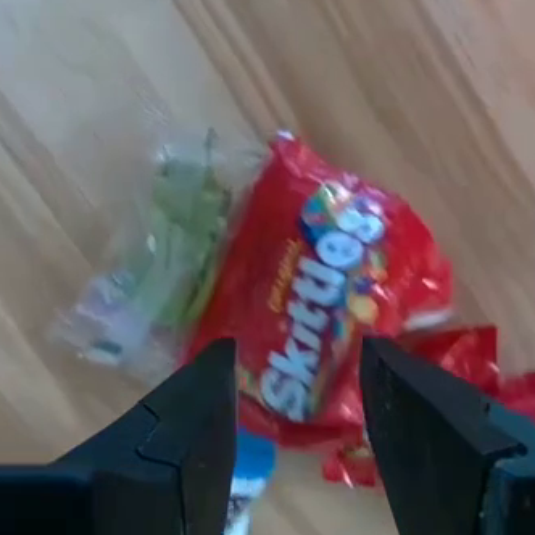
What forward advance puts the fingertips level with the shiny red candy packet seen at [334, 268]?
2.5 cm
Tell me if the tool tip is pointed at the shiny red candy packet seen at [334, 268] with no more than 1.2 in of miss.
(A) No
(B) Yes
(B)
